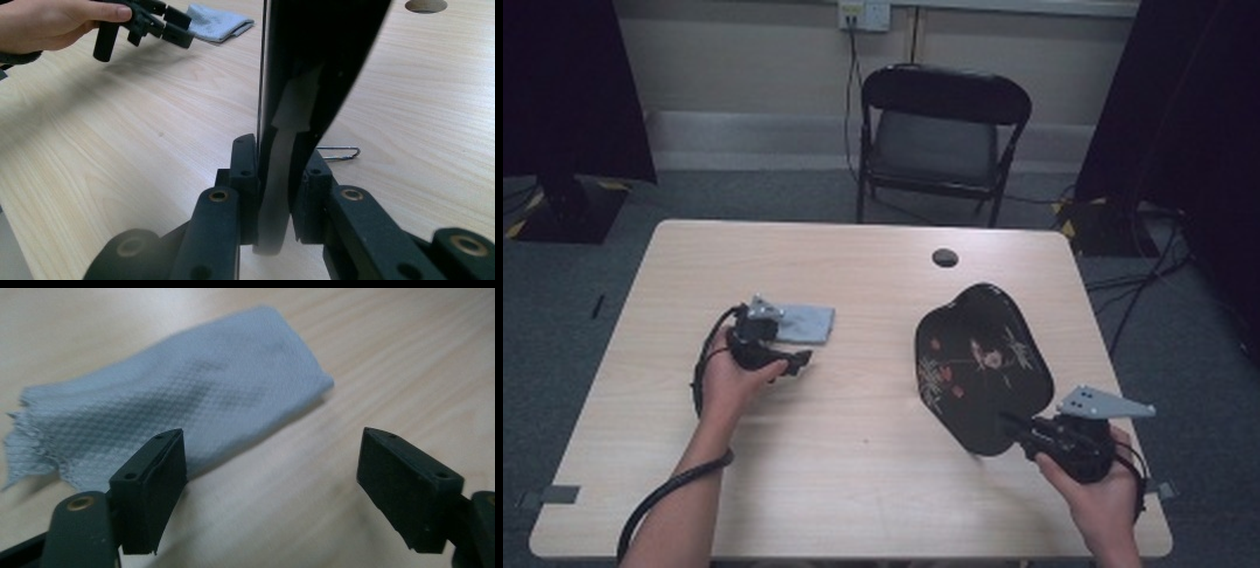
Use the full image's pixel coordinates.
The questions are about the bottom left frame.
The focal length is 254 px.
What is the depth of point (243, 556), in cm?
9.8
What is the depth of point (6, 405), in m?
0.123
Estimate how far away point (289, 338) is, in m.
0.135
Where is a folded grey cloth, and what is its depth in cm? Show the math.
Pixel: (175, 410)
Edges: (8, 470), (314, 358)
Apparent size = √((314 − 8)² + (470 − 358)²) = 326 px
Real size ≈ 14.3 cm
Distance from the camera = focal length × real size / apparent size = 254 × 14.3 / 326 = 11.1 cm
